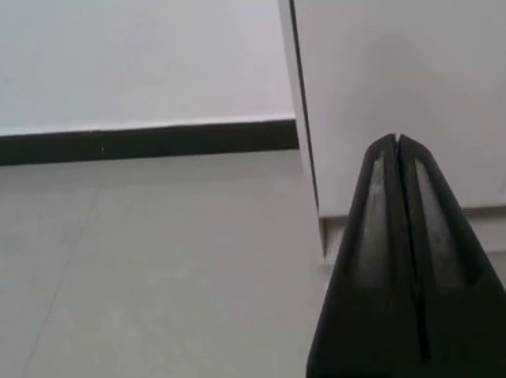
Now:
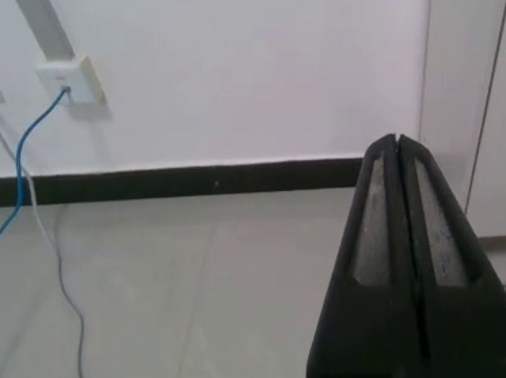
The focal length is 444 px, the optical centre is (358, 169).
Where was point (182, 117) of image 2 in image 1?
[40, 81]
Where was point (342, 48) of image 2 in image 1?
[199, 4]
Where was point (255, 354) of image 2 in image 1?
[109, 329]
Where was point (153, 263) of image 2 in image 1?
[22, 234]
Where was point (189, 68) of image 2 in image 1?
[32, 28]
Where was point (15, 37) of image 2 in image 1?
out of view
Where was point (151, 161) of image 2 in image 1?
[20, 128]
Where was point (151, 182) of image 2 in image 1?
[24, 149]
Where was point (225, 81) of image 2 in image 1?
[77, 43]
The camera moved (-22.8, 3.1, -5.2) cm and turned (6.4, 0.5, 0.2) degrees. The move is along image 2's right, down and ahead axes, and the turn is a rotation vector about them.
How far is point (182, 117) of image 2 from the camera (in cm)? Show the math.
Match in image 1: (40, 81)
Lens distortion: small
With the camera's turn undone = (40, 81) rotated by (-6.4, -0.5, -0.2) degrees = (39, 132)
Shift in x = 39 - 182 = -143 px
Pixels from centre = 39 - 358 = -319 px
Depth = (focal length * move right - pixels from centre * move ahead) / shift = (444 * (-22.8) - (-319) * (-5.2)) / (-143) = (-10123.2 - 1658.8) / (-143) = -11782 / (-143) = 82.4 cm
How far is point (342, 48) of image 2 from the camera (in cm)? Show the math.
Match in image 1: (199, 4)
Lens distortion: small
With the camera's turn undone = (199, 4) rotated by (-6.4, -0.5, -0.2) degrees = (200, 59)
Shift in x = 200 - 342 = -142 px
Pixels from centre = 200 - 358 = -158 px
Depth = (focal length * move right - pixels from centre * move ahead) / shift = (444 * (-22.8) - (-158) * (-5.2)) / (-142) = (-10123.2 - 821.6) / (-142) = -10944.8 / (-142) = 77.1 cm
